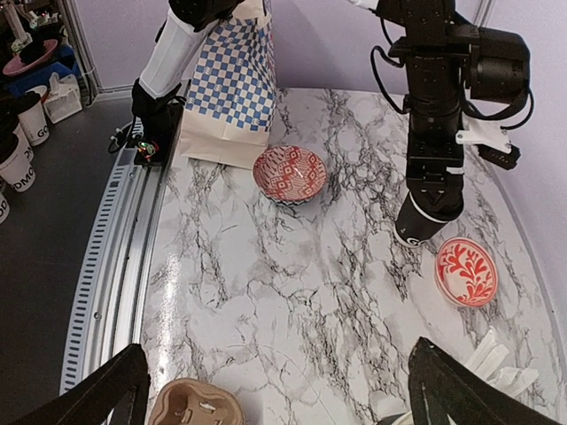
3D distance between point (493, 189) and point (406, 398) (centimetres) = 48.7
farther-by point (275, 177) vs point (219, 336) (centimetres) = 14.6
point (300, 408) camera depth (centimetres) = 33.1
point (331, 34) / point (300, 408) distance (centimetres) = 75.2
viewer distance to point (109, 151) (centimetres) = 57.6
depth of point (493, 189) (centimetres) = 56.2
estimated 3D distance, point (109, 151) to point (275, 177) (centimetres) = 36.4
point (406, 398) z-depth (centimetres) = 33.5
